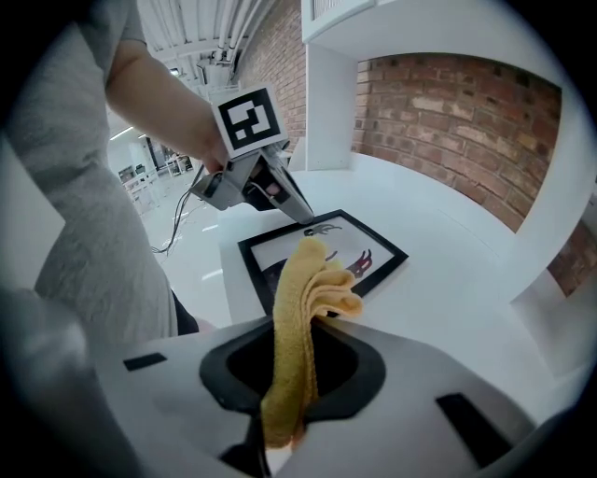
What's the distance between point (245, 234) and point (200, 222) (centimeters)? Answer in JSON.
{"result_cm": 203.9}
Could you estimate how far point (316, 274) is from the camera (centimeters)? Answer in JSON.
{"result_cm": 10.8}
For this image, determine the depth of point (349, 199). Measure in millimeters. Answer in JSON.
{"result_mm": 338}
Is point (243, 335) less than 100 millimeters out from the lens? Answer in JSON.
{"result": true}
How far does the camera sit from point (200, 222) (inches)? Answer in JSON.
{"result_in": 69.7}
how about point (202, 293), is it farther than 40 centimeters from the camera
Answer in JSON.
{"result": true}
